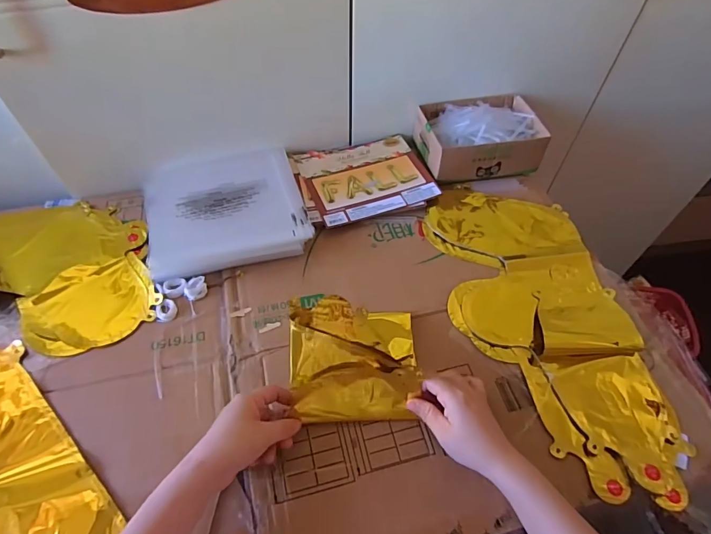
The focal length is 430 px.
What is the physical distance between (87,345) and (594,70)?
0.89 meters

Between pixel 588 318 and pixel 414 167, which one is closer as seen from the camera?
pixel 588 318

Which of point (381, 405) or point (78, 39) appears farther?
point (78, 39)

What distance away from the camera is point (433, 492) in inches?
17.17

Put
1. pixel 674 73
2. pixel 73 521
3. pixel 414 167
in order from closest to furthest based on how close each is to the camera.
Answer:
pixel 73 521 → pixel 414 167 → pixel 674 73

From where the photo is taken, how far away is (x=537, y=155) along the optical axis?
26.96 inches

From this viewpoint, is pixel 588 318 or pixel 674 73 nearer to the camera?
pixel 588 318

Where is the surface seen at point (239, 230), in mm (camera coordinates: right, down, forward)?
(-165, -51, 604)

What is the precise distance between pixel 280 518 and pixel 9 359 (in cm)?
37.1

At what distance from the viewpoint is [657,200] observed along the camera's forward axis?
4.090 ft

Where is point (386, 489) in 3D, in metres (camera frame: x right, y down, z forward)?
(0.031, 0.228, 0.438)

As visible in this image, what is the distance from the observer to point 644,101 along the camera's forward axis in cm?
114.0

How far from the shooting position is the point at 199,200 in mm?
639

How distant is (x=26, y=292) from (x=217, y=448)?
0.37m

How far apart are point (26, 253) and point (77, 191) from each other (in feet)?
0.41

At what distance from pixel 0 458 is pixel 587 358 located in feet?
2.15

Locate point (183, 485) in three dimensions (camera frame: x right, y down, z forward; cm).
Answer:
(-14.4, 18.3, 35.6)

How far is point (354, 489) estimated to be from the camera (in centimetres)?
43.7

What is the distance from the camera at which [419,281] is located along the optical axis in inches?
23.08

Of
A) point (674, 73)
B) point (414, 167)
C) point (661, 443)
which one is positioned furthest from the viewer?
point (674, 73)

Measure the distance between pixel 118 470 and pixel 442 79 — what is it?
0.73 metres

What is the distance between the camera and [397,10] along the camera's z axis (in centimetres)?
64.4

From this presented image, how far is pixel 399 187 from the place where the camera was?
0.68 m
